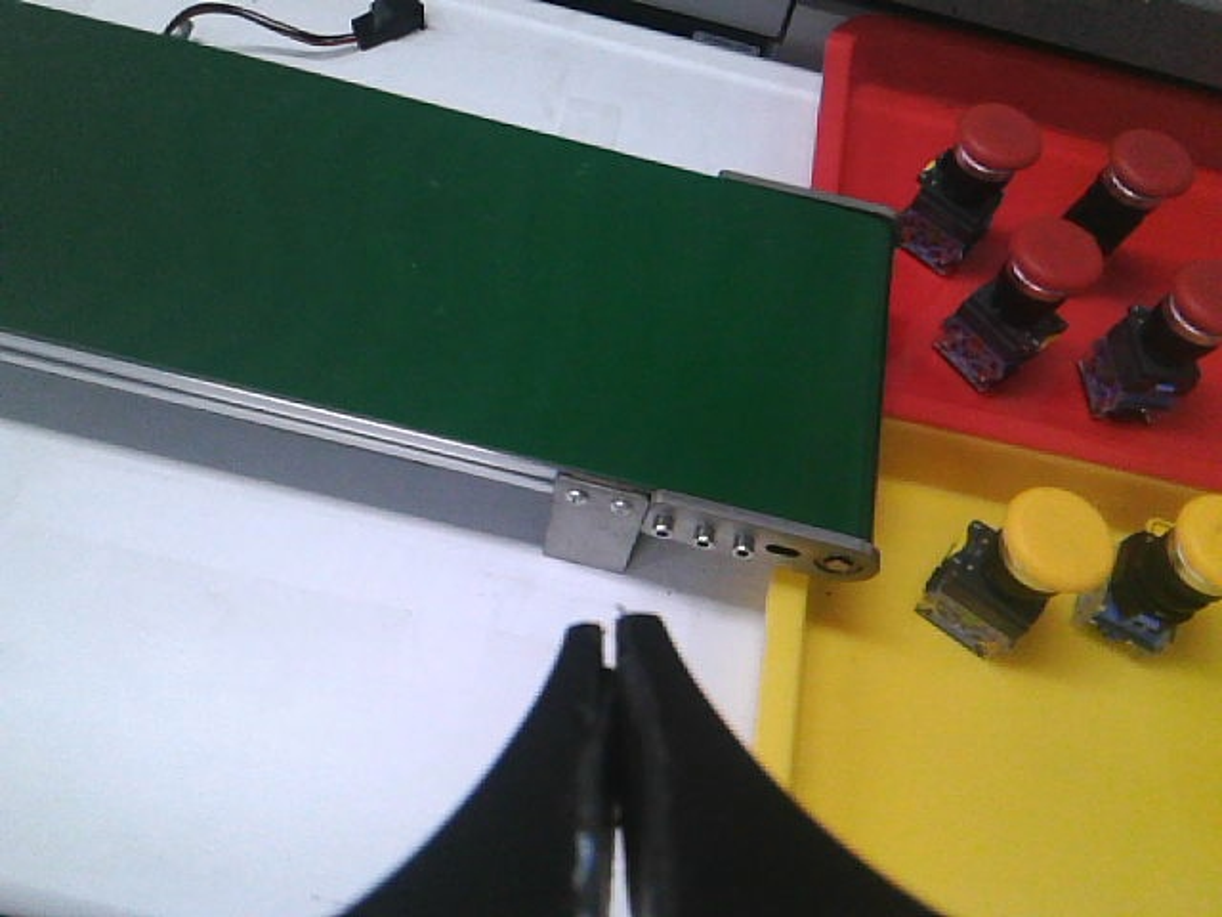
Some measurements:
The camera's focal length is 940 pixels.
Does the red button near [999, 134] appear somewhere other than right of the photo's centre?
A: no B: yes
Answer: A
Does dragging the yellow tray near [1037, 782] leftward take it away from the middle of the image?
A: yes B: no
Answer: B
